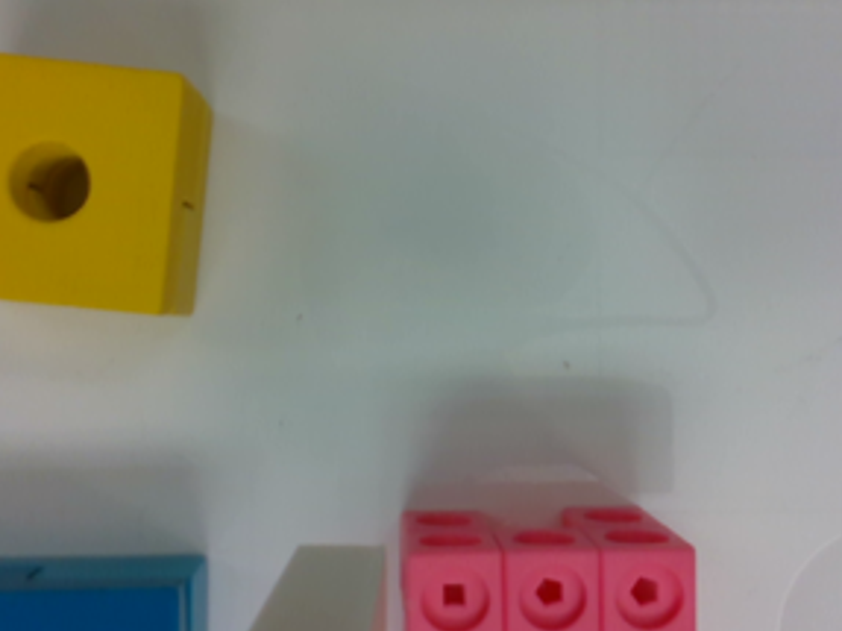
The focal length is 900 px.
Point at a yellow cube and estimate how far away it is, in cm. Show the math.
Position in the image: (83, 157)
Edge pixels: (64, 305), (88, 65)
Size in pixels = √((88 − 64)² + (305 − 65)²) = 241 px
Real size ≈ 4.8 cm
Depth = focal length × real size / size in pixels = 900 × 4.8 / 241 = 17.9 cm
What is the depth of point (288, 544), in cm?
21.0
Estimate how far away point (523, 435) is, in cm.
21.2
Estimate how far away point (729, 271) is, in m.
0.214
